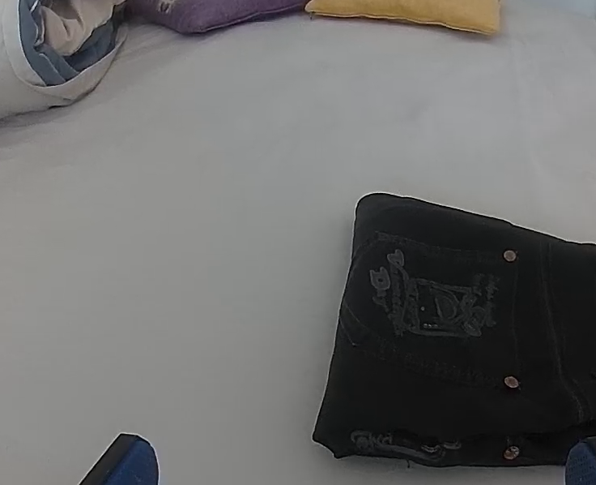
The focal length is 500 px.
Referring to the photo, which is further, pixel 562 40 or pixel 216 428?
pixel 562 40

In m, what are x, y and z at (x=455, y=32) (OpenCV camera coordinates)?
(0.363, -0.522, 1.107)

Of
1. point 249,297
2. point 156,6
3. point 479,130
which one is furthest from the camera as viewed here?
point 156,6

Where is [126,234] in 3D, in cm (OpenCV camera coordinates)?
(-18.8, -1.2, 53.0)

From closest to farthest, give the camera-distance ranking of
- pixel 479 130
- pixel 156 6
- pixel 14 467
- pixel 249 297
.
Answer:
1. pixel 14 467
2. pixel 249 297
3. pixel 479 130
4. pixel 156 6

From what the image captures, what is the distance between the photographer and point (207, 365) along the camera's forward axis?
1.290 feet

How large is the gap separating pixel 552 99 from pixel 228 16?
72.7 cm

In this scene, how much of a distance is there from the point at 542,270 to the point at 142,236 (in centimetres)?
40.2

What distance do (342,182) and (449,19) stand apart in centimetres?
70.9

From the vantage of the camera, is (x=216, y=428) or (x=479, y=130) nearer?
(x=216, y=428)

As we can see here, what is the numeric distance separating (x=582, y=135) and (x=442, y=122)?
9.42 inches

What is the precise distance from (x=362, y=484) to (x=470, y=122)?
0.582m

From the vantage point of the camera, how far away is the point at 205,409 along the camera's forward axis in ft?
1.189

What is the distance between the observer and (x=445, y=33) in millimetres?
1090

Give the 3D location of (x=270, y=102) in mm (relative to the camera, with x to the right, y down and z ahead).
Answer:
(-47, -221, 774)

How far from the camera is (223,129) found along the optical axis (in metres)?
0.710

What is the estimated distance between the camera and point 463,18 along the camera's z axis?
40.88 inches

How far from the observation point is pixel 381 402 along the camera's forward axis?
0.325 metres

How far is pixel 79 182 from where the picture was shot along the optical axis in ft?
2.050

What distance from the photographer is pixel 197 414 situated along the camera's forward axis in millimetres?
359

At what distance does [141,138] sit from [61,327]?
0.356 m

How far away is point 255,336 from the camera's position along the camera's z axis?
41.3 centimetres

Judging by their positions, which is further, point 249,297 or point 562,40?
point 562,40
